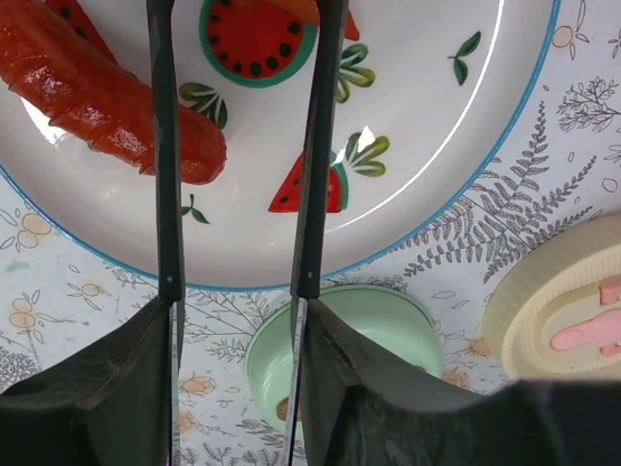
What vertical direction in the picture is the fruit-printed plate at <453, 19> from the food at <87, 94>, up or down? up
Going by the image alone, is the food at <87, 94> on the right or the left of the fruit-printed plate at <453, 19>? left
Would the gripper's fingertips be short of the fruit-printed plate at <453, 19> after a 20cm push forward? (Y/N) N
